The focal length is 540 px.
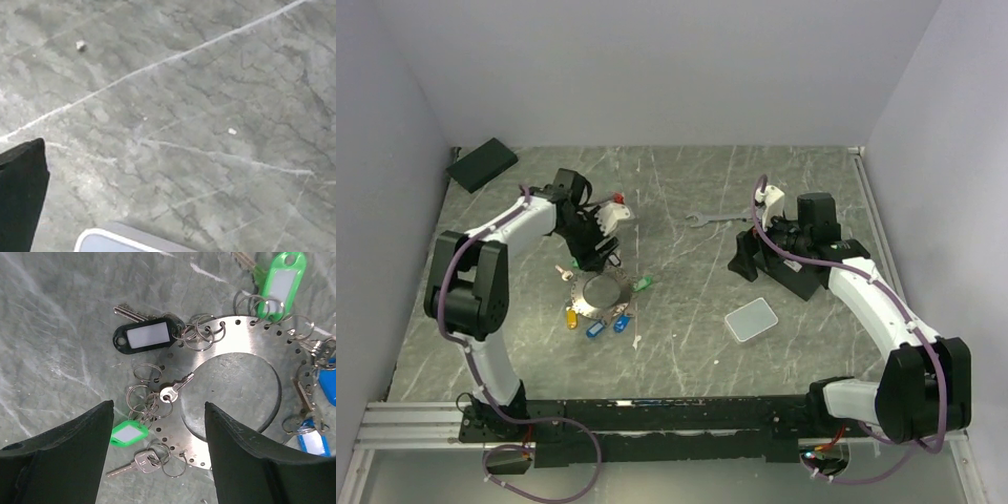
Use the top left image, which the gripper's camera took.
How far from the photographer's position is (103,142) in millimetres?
303

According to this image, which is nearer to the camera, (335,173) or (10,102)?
(335,173)

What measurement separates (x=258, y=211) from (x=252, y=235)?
13 mm

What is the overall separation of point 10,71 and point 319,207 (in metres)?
0.189

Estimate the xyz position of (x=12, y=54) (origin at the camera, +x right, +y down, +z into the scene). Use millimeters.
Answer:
(-89, -42, 319)

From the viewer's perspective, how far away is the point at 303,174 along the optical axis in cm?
27.3

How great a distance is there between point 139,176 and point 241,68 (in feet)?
0.263

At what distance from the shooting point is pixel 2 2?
0.322 m

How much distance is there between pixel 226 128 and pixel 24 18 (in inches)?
5.31

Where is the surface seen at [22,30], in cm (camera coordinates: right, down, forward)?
(-8.3, -5.6, 31.8)

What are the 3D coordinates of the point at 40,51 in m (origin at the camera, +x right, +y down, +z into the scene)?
(-0.072, -0.043, 0.315)

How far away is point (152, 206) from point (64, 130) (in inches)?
2.59

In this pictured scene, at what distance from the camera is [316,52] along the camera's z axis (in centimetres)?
27.2

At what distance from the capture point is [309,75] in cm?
27.3

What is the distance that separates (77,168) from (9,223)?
0.583 ft

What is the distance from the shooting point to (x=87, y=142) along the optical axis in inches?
12.04

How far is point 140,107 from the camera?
0.976ft

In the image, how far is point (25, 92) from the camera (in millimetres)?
317

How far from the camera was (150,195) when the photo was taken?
29.5 centimetres

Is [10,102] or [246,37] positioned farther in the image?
[10,102]
